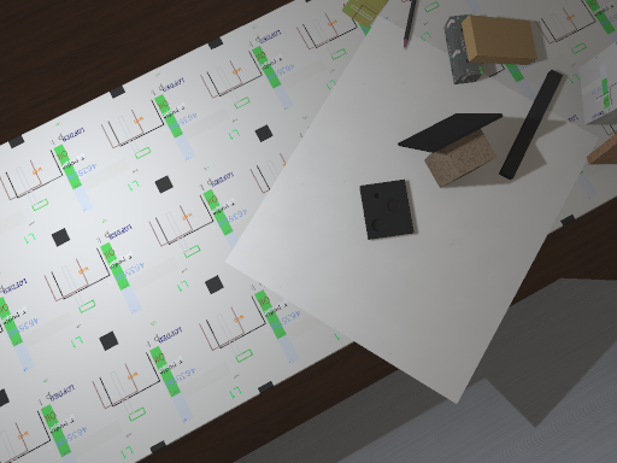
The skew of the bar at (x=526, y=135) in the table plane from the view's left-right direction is 62 degrees.
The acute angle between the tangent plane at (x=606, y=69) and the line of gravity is 0 degrees.
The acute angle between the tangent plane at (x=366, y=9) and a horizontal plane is 0 degrees.
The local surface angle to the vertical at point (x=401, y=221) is 90 degrees.
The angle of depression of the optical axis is 84 degrees.
